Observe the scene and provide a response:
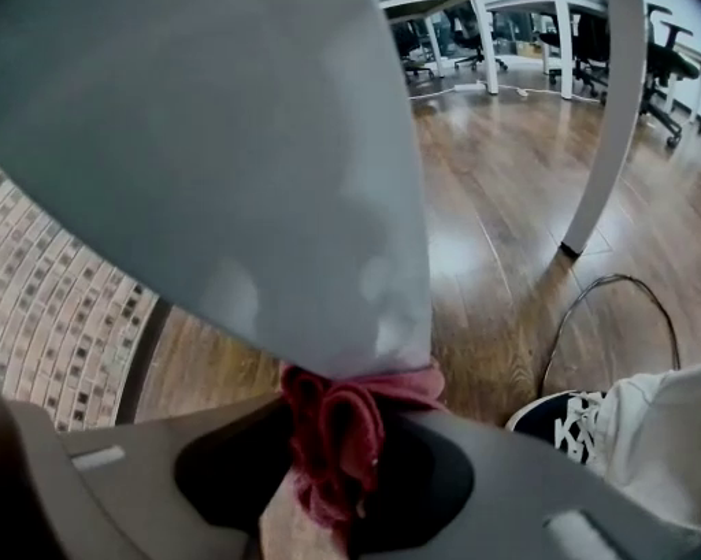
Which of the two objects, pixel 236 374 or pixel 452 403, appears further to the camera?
pixel 236 374

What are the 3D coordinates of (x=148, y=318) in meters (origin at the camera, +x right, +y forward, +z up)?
(-0.945, 0.703, -0.168)

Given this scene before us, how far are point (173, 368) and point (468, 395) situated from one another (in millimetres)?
936

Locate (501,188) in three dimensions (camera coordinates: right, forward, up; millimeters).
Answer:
(469, 546, 286)

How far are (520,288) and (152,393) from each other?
4.101 ft

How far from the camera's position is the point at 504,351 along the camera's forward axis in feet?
1.05

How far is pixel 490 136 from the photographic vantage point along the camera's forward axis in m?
0.74

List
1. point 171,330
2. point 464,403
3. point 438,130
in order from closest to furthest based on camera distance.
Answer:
point 464,403, point 171,330, point 438,130

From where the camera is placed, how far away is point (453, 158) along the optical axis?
0.71 meters

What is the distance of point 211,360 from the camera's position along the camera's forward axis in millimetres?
543

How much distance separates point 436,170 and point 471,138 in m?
0.32

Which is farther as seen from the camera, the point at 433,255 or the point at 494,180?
the point at 494,180

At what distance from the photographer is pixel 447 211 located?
22.17 inches

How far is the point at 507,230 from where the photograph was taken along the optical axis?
0.46m

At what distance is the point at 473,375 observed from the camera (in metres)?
0.32

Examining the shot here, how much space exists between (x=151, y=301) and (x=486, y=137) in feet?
5.63

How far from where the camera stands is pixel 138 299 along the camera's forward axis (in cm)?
67.6
